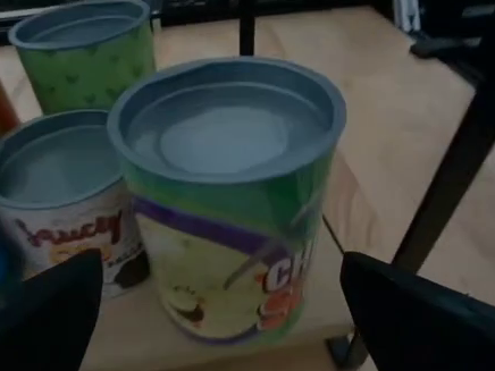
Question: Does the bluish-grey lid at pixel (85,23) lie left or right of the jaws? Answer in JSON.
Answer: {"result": "left"}

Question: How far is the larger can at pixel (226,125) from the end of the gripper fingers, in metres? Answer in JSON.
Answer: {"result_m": 0.05}

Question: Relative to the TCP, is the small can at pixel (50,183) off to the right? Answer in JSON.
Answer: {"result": false}

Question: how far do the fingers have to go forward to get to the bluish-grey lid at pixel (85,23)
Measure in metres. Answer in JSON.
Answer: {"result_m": 0.10}

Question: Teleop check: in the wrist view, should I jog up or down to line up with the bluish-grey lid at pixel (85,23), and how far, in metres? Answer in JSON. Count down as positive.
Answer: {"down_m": -0.08}

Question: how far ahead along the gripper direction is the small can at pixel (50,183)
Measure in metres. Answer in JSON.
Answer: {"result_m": 0.04}

